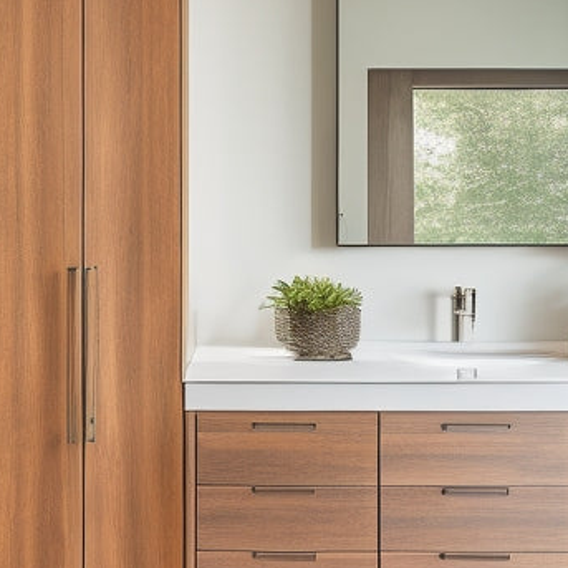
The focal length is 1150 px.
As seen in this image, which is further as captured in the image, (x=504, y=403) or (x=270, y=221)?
(x=270, y=221)

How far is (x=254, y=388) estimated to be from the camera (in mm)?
2882

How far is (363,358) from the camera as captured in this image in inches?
128

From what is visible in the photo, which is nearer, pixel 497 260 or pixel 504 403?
pixel 504 403

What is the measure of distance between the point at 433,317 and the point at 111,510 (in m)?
1.09

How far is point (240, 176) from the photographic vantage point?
11.1ft

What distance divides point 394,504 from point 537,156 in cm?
113

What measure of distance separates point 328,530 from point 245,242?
92cm

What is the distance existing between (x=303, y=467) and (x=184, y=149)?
0.86m

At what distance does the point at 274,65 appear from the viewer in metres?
3.37

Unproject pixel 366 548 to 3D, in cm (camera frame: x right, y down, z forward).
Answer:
(20, 66, 287)

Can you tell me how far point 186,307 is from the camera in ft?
9.67

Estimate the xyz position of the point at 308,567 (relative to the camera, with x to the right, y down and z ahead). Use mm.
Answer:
(61, 701, 2878)

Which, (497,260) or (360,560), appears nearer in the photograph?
(360,560)

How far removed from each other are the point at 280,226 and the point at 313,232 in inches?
3.9

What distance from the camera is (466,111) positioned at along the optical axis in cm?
334

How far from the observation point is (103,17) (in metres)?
2.89

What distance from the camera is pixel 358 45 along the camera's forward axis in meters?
3.33

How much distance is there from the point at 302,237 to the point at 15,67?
969 millimetres

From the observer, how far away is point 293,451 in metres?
2.87

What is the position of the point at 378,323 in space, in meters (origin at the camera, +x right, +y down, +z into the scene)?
(0.28, 0.12, 3.40)
